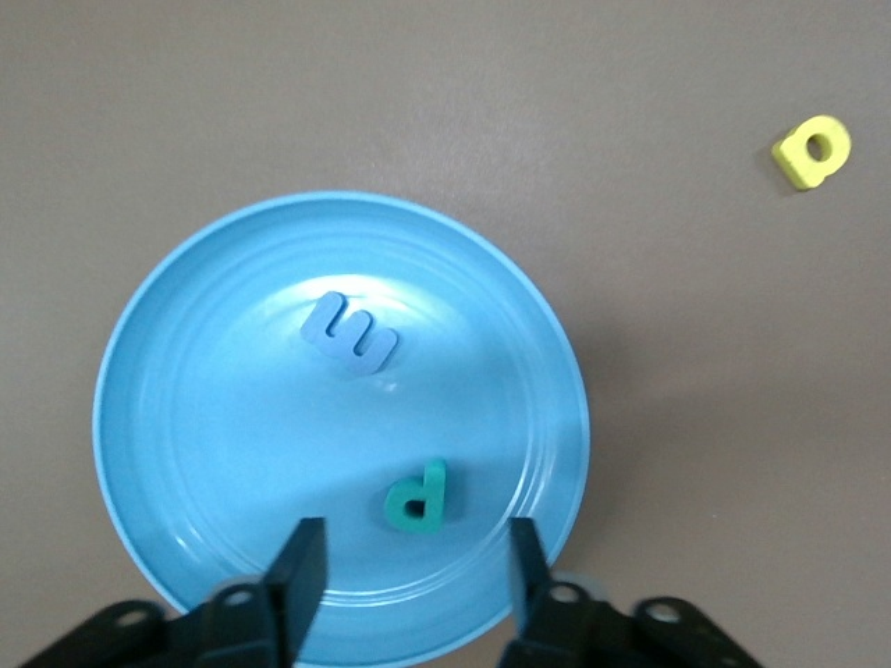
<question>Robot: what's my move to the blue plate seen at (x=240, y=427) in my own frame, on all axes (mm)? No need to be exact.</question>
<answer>left: 80; up: 18; forward: 70</answer>
